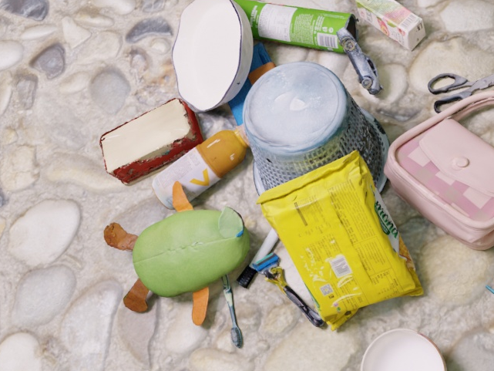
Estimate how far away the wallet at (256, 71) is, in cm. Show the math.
Edges: (266, 50), (235, 120)
Actual span ≈ 13.3 cm
Span in pixels = √((266 − 235)² + (120 − 50)²) = 77 px
Focal length ≈ 710 px
Depth = focal length × actual span ÷ span in pixels = 710 × 13.3 ÷ 77 = 122.6 cm
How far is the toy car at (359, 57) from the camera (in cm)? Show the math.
Edges: (343, 27), (377, 94)
Actual span ≈ 12.0 cm
Span in pixels = √((377 − 343)² + (94 − 27)²) = 75 px
Depth = focal length × actual span ÷ span in pixels = 710 × 12.0 ÷ 75 = 113.6 cm
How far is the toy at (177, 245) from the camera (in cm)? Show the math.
Edges: (208, 209), (136, 312)
Actual span ≈ 19.6 cm
Span in pixels = √((208 − 136)² + (312 − 209)²) = 126 px
Depth = focal length × actual span ÷ span in pixels = 710 × 19.6 ÷ 126 = 110.4 cm
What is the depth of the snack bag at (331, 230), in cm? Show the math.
Edges: (309, 172), (372, 304)
Actual span ≈ 20.2 cm
Span in pixels = √((372 − 309)² + (304 − 172)²) = 146 px
Depth = focal length × actual span ÷ span in pixels = 710 × 20.2 ÷ 146 = 98.2 cm
